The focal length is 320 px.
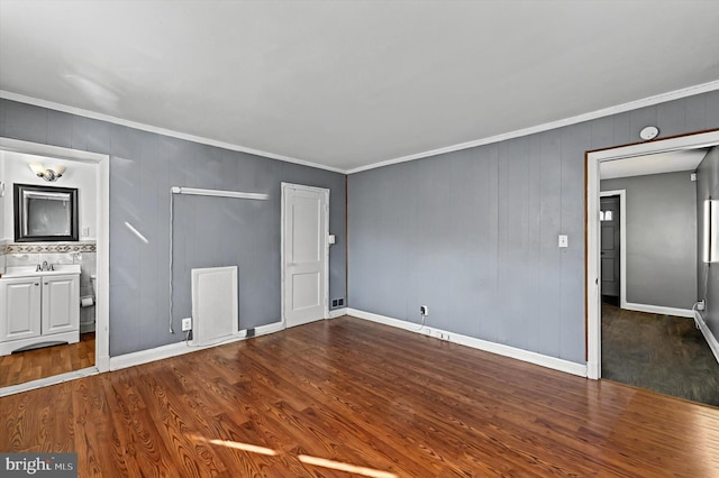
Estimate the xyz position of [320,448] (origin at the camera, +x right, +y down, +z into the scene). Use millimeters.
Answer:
(-252, 1360, 2090)

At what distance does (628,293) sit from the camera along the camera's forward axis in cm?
602

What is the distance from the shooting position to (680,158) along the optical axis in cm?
472

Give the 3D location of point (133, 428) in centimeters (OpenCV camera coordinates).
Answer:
(-161, 135, 229)

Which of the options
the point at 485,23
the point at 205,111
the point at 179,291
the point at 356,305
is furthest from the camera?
the point at 356,305

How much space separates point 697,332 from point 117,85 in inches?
293

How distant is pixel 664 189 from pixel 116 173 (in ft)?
26.7

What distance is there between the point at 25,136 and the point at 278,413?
3198 millimetres

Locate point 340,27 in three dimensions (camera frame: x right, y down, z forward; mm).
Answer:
(-106, -1210, 1839)

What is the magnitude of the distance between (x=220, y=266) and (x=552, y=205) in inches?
154

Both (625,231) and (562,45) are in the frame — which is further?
(625,231)

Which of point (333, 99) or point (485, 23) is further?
point (333, 99)

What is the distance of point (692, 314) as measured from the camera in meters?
5.32

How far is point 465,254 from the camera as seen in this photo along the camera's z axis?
13.4 feet

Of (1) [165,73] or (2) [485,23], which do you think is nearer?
(2) [485,23]

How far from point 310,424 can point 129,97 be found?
3.07 metres

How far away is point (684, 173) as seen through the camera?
17.9 feet

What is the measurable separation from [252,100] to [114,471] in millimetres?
2788

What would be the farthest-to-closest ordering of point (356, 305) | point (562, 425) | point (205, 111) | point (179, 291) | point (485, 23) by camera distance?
point (356, 305) → point (179, 291) → point (205, 111) → point (562, 425) → point (485, 23)

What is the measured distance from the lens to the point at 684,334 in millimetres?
4453

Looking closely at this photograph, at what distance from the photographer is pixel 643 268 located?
5.84 meters

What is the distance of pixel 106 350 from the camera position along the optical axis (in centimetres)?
320

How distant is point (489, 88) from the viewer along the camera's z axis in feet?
8.49
